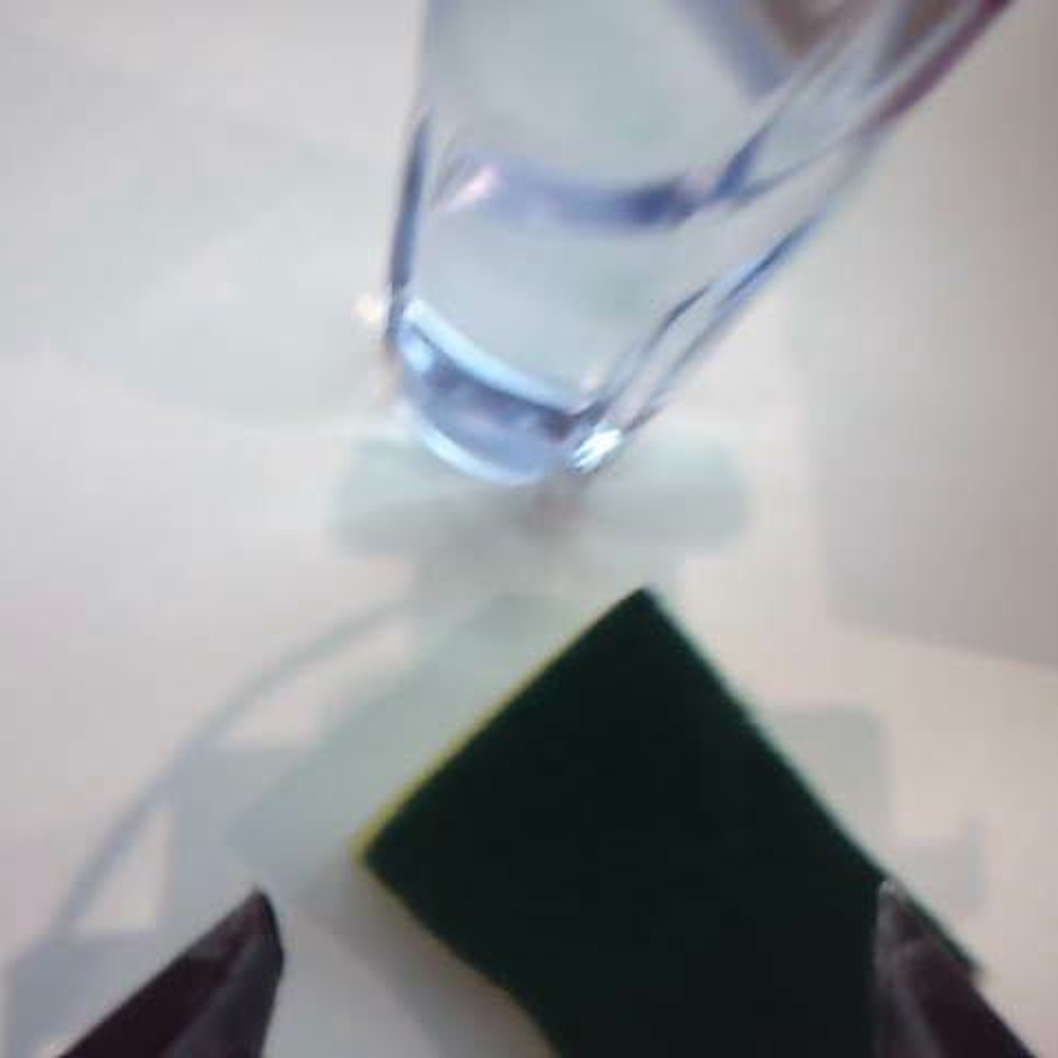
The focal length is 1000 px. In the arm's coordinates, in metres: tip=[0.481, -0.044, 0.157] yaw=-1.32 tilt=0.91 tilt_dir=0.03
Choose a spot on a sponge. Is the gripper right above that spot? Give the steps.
Sponge: pixel (618, 849)
Going straight down, the gripper lands at: (468, 927)
Gap right in the image ~ 0.027 m
Gap up in the image ~ 0.015 m
Image right, in the arm's axes = (cos(yaw), sin(yaw)) = (cos(-1.32), sin(-1.32)) = (0.248, -0.969)
Image up, in the arm's axes = (-sin(yaw), cos(yaw)) = (0.969, 0.248)
Move = gap right * image right + gap up * image up = 0.027 * (0.248, -0.969) + 0.015 * (0.969, 0.248) = (0.021, -0.022) m
Target = tip + move = (0.481, -0.044) + (0.021, -0.022) = (0.502, -0.066) m
Length of the move = sqrt(0.021**2 + (-0.022)**2) = 0.030 m
Lined up (within 0.02 m)? 0.030 >= 0.02, so no
